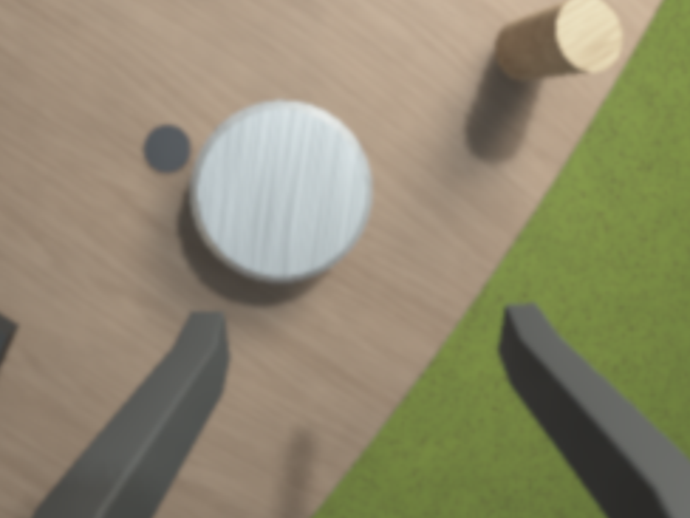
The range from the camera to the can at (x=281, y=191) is 28 cm.
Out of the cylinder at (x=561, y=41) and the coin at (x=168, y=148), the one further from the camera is the coin.
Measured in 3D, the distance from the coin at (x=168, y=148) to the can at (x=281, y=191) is 7 cm.
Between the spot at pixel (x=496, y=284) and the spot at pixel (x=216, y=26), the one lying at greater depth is the spot at pixel (x=496, y=284).
